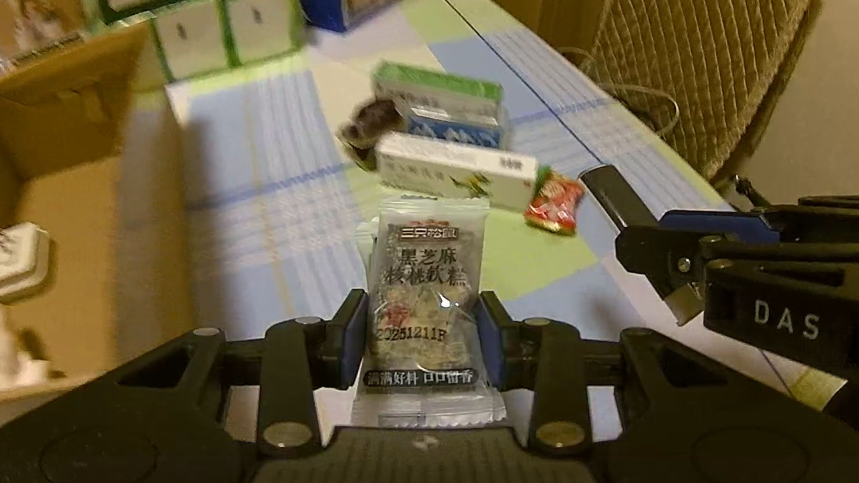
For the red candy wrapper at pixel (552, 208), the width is 1.4 inches.
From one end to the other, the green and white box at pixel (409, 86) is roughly 4.6 inches.
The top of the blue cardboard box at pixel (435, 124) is 1.9 inches above the table.
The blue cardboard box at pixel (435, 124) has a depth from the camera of 15.0 inches.
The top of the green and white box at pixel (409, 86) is 2.3 inches above the table.
